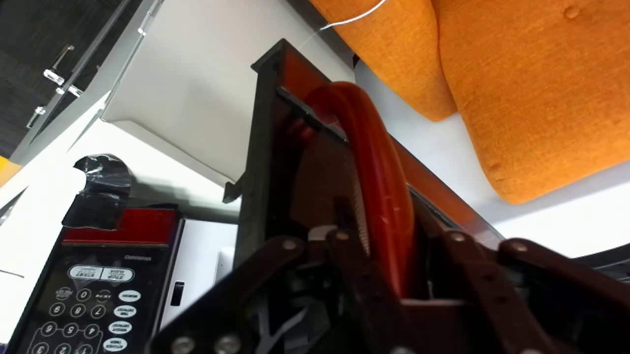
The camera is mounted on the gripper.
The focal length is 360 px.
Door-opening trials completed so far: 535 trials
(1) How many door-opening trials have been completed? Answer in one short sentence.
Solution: So far, 535 trials have been completed.
(2) The spot at pixel (291, 304) and the spot at pixel (527, 78): how much farther off is the second one (millimeters)?
Solution: The spot at pixel (527, 78) is farther by 528 millimeters.
(3) How far back is the spot at pixel (453, 81) relative to the spot at pixel (358, 220), as seen by the camera (millimeters)?
Solution: That's about 613 millimeters.
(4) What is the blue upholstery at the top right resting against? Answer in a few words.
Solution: The upholstery is orange, not blue.
(5) Check: the handle at (379, 171) nearer than 100 millimeters to camera?
Solution: no
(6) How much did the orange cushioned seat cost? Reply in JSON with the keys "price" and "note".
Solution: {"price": null, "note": "The photo can't show what the seat cost, so I can't tell."}
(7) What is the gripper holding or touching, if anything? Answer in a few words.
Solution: Apparently a curved, glossy red piece
